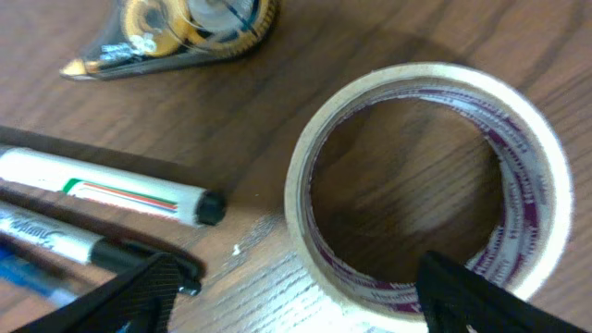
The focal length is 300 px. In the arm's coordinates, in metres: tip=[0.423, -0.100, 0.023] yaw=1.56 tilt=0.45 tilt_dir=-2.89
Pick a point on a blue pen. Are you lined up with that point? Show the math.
Blue pen: pixel (19, 272)
Where the gripper would land: (295, 268)
Error right in the image: about -0.133 m
Error up in the image: about -0.016 m
Image right, in the arm's axes = (cos(yaw), sin(yaw)) = (cos(1.56), sin(1.56)) = (0.011, 1.000)
Image up, in the arm's axes = (-sin(yaw), cos(yaw)) = (-1.000, 0.011)
Move = error right * image right + error up * image up = -0.133 * (0.011, 1.000) + (-0.016) * (-1.000, 0.011) = (0.015, -0.133) m
Target = tip + move = (0.423, -0.100) + (0.015, -0.133) = (0.438, -0.233) m
Length of the move = sqrt(0.015^2 + (-0.133)^2) = 0.134 m
Lined up (within 0.02 m)? 0.134 >= 0.02, so no
